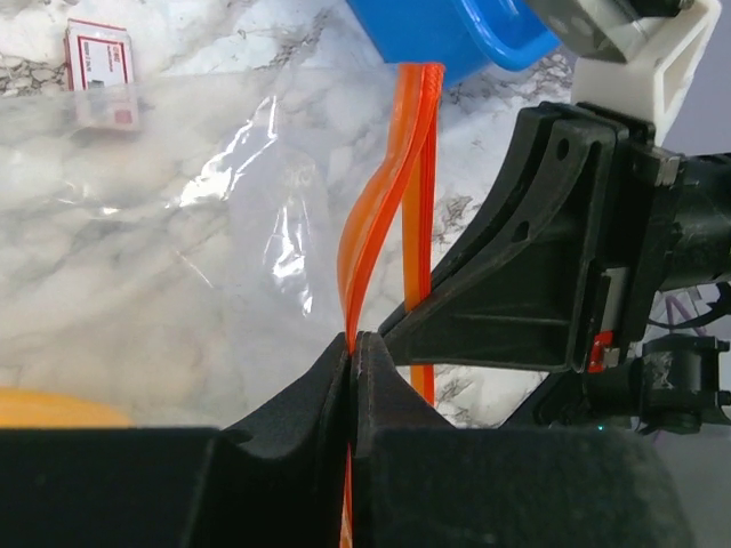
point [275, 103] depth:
408 mm
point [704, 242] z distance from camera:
185 mm
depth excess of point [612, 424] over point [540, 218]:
358 mm
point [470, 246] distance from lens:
208 mm
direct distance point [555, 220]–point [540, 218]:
7 mm
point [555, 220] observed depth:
181 mm
